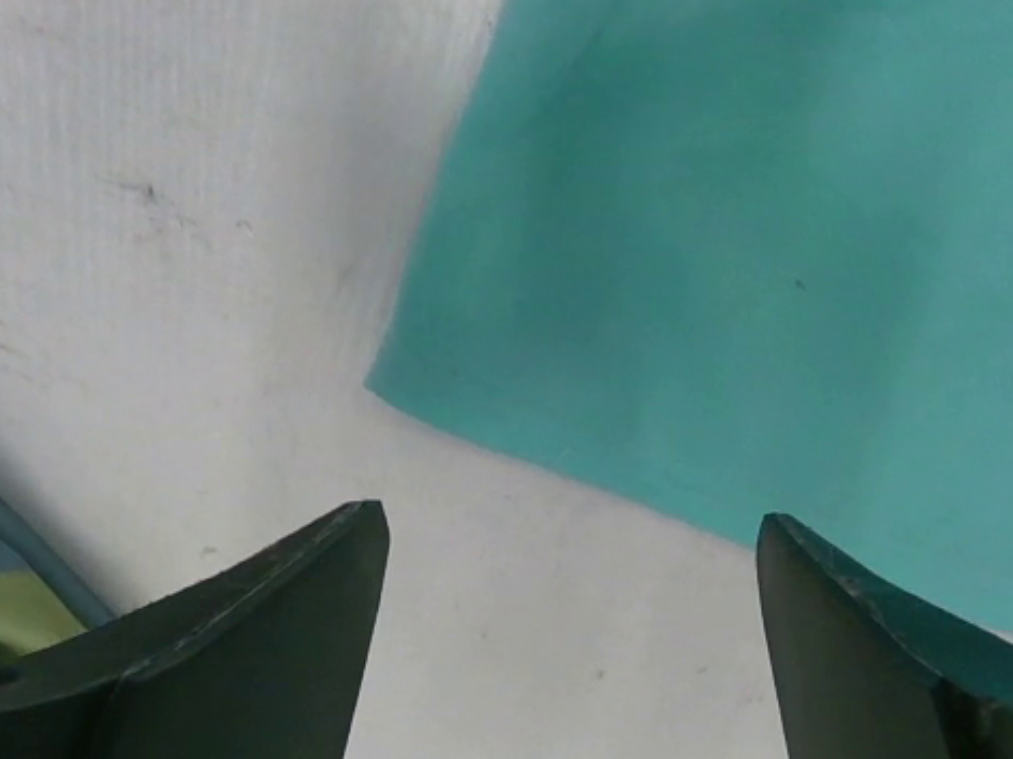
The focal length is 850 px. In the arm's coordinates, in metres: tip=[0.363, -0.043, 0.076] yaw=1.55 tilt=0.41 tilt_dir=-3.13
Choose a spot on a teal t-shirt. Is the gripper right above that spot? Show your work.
Teal t-shirt: pixel (865, 220)
Where the gripper would land: (583, 382)
Gap right in the picture ≈ 0.063 m
Gap up in the picture ≈ 0.039 m
Picture right, in the arm's axes = (cos(yaw), sin(yaw)) = (cos(1.55), sin(1.55)) = (0.021, 1.000)
Picture up, in the arm's axes = (-sin(yaw), cos(yaw)) = (-1.000, 0.021)
Move = gap right · picture right + gap up · picture up = 0.063 · (0.021, 1.000) + 0.039 · (-1.000, 0.021) = (-0.038, 0.064) m
New position = tip + move = (0.363, -0.043) + (-0.038, 0.064) = (0.325, 0.021) m
Distance to move = √((-0.038)² + 0.064²) = 0.074 m
Lined up (within 0.02 m)? 0.074 ≥ 0.02, so no
